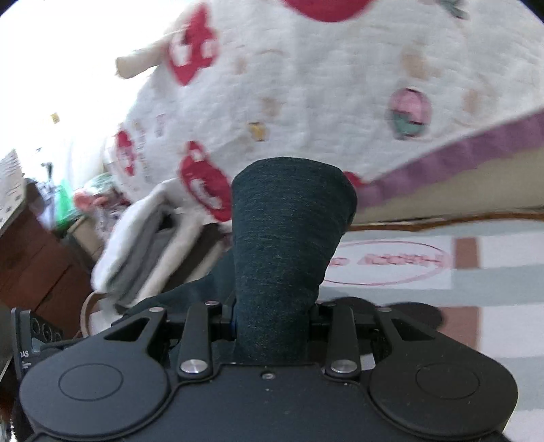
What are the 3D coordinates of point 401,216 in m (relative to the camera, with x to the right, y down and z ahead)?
(0.245, -0.034, 0.418)

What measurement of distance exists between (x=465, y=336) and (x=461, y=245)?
0.508 ft

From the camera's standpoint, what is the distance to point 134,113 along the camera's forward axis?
71.1cm

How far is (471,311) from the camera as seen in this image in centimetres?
22.6

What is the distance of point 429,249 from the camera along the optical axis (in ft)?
1.118

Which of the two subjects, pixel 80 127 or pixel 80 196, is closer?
pixel 80 196

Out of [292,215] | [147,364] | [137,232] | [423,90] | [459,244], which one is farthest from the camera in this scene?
[137,232]

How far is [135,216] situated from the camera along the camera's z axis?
1.708 feet

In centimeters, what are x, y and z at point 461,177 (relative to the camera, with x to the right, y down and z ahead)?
(29.7, -8.8, 29.8)

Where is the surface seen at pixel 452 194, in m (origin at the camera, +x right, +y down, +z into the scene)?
(0.300, -0.065, 0.328)

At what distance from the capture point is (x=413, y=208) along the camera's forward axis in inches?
15.46

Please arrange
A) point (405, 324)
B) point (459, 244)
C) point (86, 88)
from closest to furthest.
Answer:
point (405, 324), point (459, 244), point (86, 88)

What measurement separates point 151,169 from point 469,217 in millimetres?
899

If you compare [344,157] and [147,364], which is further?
[344,157]

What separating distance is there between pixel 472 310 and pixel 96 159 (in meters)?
1.652

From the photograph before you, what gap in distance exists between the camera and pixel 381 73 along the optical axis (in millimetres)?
274

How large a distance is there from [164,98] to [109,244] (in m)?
0.413

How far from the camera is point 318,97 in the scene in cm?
35.3

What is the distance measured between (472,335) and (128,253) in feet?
2.052

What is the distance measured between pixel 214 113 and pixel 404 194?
408 millimetres

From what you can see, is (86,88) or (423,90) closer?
(423,90)

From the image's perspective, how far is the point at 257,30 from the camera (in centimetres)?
32.4

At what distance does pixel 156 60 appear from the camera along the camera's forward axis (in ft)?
1.610
